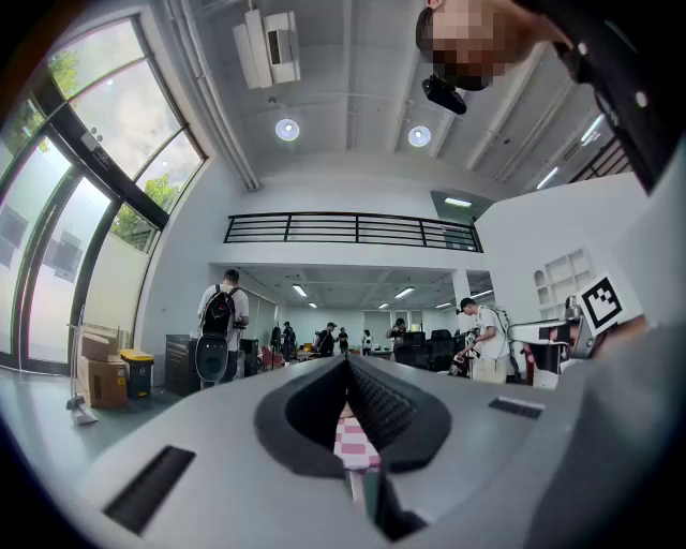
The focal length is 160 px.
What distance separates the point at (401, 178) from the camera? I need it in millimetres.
That's 3898 millimetres.
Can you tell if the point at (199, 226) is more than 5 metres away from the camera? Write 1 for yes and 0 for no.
0
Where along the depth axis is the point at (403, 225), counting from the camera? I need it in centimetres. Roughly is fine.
About 345 centimetres from the camera.
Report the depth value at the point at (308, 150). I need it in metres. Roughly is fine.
Roughly 4.08 metres from the viewpoint.
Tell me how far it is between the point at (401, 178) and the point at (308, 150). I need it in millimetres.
I get 2869 millimetres.
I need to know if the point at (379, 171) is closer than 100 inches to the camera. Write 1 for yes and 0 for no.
0
